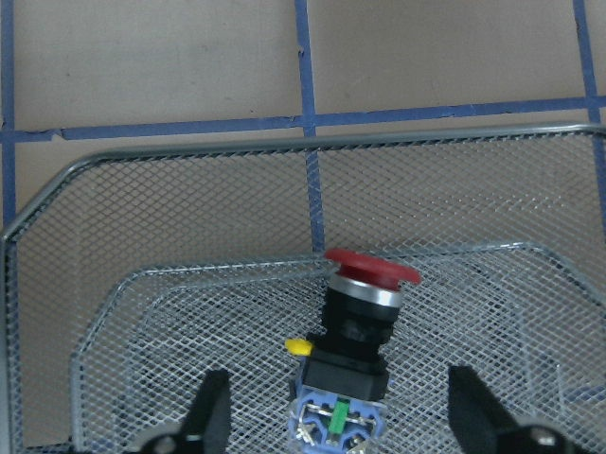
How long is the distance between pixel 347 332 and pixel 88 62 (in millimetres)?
296

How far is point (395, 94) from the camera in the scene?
1.187 feet

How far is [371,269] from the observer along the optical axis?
24.8 centimetres

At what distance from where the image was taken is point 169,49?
1.176 ft

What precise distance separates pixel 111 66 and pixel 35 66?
0.061 m

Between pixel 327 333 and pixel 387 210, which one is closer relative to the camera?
pixel 327 333

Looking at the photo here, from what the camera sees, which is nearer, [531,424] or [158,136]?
[531,424]

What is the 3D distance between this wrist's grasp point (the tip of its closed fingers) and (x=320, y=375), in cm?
9.6

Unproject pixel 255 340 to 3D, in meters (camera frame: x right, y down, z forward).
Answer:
(-0.037, 0.085, 0.329)

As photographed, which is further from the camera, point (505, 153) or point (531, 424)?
point (505, 153)

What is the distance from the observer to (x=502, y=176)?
359mm

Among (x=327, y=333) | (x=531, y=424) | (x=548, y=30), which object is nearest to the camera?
(x=531, y=424)

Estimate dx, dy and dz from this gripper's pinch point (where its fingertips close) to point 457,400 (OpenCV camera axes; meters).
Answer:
(0.039, 0.001, -0.013)

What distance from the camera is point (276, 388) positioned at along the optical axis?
0.321 metres

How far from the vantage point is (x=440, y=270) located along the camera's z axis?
34.7 cm

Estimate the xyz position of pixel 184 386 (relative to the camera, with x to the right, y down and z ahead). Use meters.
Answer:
(-0.089, 0.118, 0.325)

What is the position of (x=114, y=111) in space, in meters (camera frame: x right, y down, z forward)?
(-0.153, -0.093, 0.352)

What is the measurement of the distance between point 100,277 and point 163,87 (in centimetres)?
15.9

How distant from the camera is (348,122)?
0.358 metres

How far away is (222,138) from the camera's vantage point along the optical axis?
35.3 centimetres

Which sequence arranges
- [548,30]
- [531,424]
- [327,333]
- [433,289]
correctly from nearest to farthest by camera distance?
[531,424], [327,333], [433,289], [548,30]

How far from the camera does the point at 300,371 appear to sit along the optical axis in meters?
0.264

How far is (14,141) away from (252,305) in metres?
0.229

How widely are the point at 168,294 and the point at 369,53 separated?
25.4cm

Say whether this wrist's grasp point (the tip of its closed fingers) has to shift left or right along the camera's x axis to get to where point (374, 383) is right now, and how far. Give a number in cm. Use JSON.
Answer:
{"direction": "right", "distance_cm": 2.8}

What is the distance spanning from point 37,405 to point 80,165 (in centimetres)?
23.9

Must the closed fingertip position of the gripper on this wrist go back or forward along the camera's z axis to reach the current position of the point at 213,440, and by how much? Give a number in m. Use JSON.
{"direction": "back", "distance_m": 0.026}
